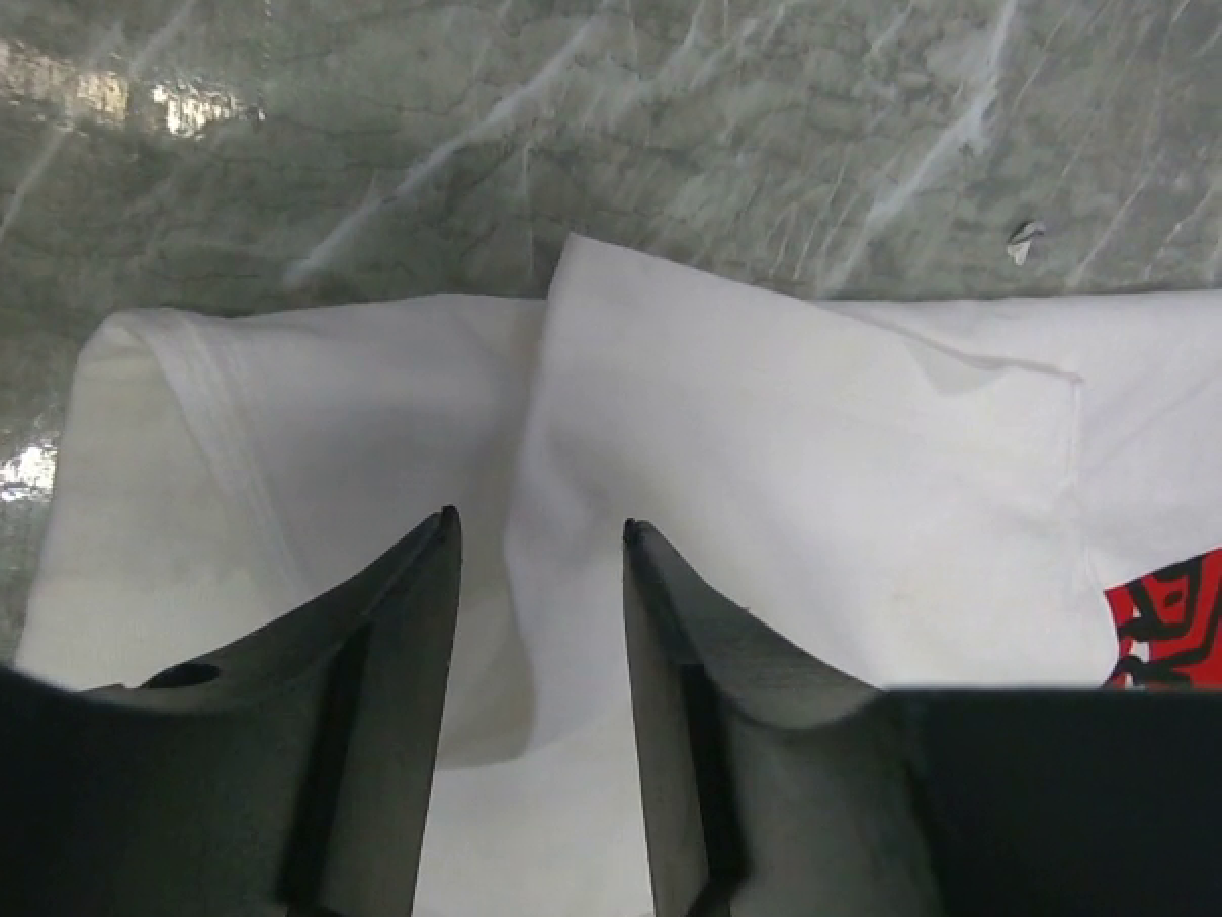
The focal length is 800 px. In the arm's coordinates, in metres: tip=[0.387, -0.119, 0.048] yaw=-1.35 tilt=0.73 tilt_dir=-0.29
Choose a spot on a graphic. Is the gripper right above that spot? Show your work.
Graphic: pixel (1166, 610)
Going straight down, the gripper lands at: (506, 502)
Offset right in the image ~ 0.268 m
Offset up in the image ~ -0.082 m
Image right, in the arm's axes = (cos(yaw), sin(yaw)) = (cos(-1.35), sin(-1.35)) = (0.219, -0.976)
Image up, in the arm's axes = (-sin(yaw), cos(yaw)) = (0.976, 0.219)
Move = offset right * image right + offset up * image up = 0.268 * (0.219, -0.976) + (-0.082) * (0.976, 0.219) = (-0.021, -0.280) m
New position = tip + move = (0.387, -0.119) + (-0.021, -0.280) = (0.366, -0.399) m
Distance to move = sqrt((-0.021)**2 + (-0.280)**2) = 0.281 m
Lined up (within 0.02 m)? 0.281 >= 0.02, so no
